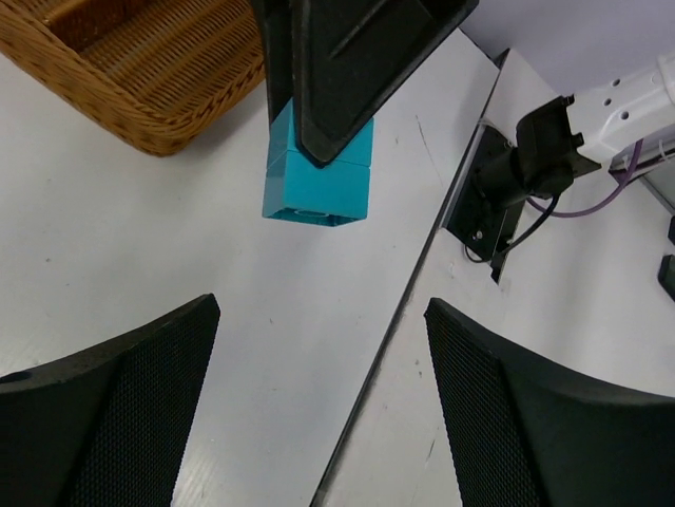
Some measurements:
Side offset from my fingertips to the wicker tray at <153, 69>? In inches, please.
Left: 6.5 inches.
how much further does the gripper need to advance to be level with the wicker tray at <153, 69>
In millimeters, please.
286 millimeters.
